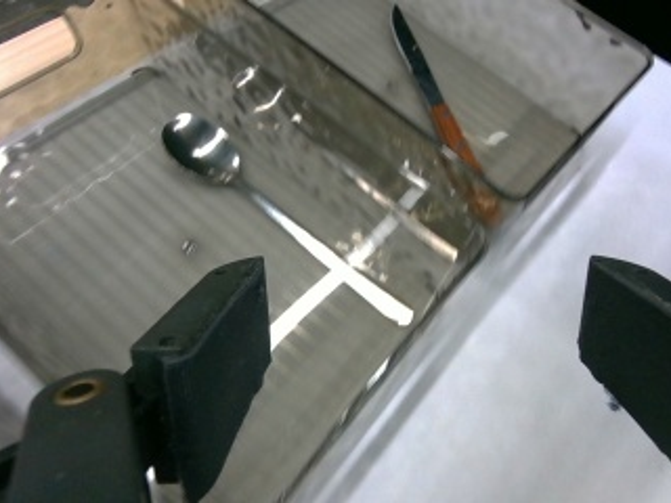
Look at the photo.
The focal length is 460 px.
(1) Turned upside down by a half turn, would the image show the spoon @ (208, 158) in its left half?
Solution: No
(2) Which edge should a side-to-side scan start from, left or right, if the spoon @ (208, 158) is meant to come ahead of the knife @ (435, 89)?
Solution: Left
